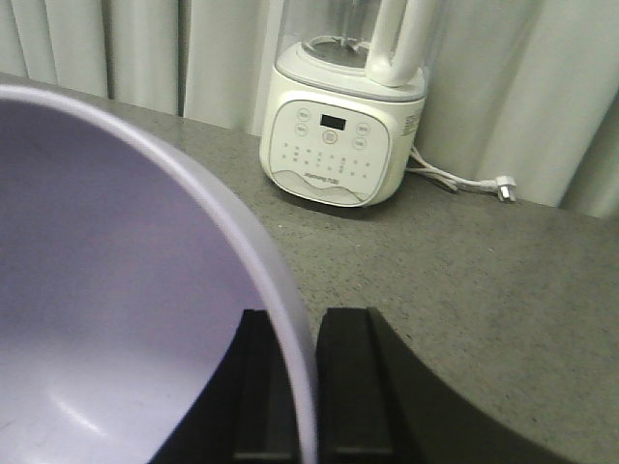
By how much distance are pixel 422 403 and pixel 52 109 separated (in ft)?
0.301

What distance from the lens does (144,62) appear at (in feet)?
2.627

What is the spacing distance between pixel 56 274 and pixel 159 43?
0.707 metres

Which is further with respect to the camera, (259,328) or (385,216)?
(385,216)

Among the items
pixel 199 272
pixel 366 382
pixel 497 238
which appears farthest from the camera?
pixel 497 238

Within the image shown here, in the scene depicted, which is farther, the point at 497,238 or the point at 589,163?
the point at 589,163

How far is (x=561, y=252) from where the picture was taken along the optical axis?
2.135 ft

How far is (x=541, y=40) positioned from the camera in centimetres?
66.7

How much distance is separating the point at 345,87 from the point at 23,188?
1.522 feet

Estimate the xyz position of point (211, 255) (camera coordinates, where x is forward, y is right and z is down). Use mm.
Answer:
(134, -28, 11)

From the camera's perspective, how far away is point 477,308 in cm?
53.1

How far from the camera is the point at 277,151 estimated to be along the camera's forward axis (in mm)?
606

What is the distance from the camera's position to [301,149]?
1.955 ft

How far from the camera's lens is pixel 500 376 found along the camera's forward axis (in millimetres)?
457

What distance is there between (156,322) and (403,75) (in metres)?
0.478

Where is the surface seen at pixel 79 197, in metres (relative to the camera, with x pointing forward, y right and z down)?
(0.136, -0.065, -0.005)

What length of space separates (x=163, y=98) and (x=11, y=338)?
2.385 feet

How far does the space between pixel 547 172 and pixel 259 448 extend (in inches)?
30.15

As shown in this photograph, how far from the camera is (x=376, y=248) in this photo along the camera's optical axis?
595 mm

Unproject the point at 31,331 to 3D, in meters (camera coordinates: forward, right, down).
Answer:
(0.154, -0.089, 0.037)

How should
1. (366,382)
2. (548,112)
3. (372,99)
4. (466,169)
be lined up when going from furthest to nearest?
1. (466,169)
2. (548,112)
3. (372,99)
4. (366,382)

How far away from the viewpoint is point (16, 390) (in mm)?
150

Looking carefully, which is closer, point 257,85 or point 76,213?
point 76,213
